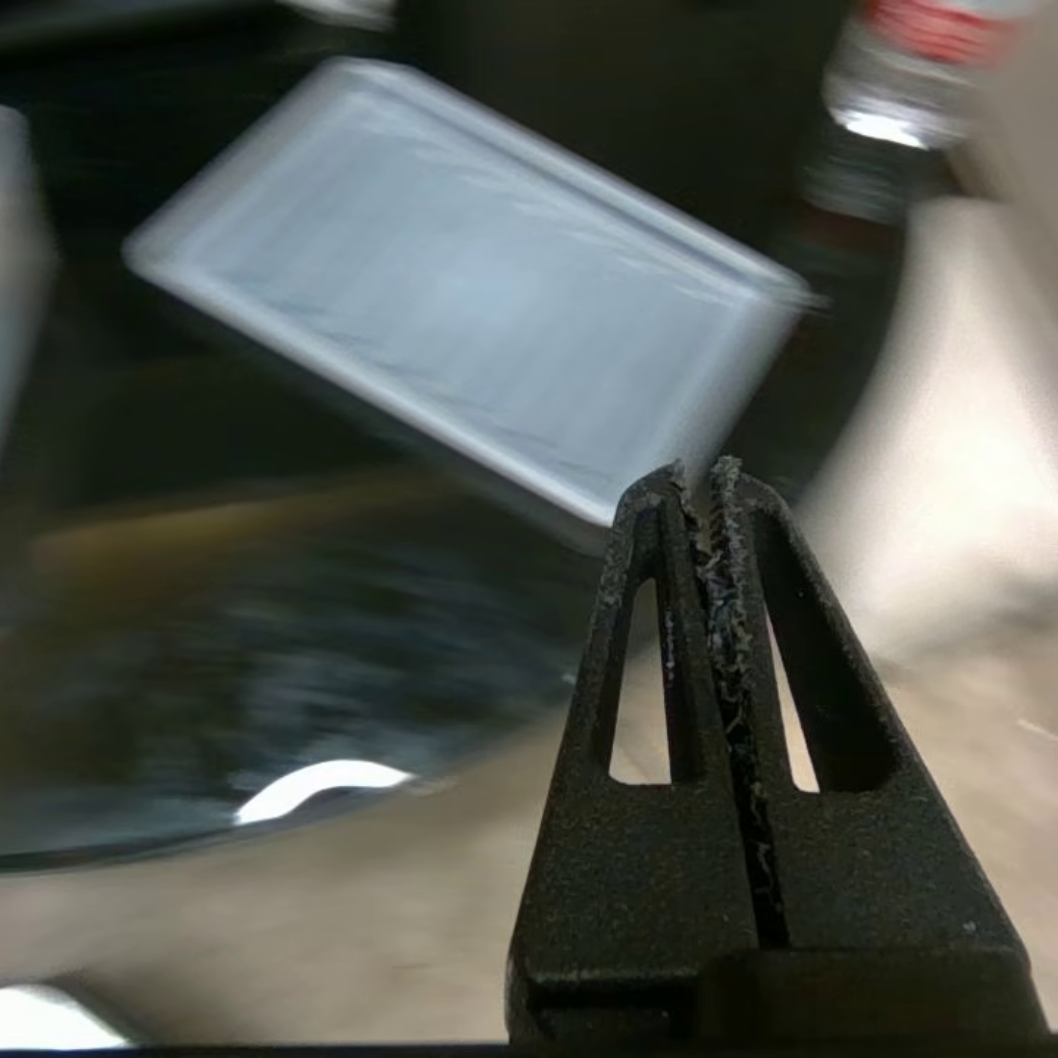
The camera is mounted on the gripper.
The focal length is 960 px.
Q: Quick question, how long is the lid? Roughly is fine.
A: approx. 303 mm
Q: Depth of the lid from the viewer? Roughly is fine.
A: approx. 491 mm
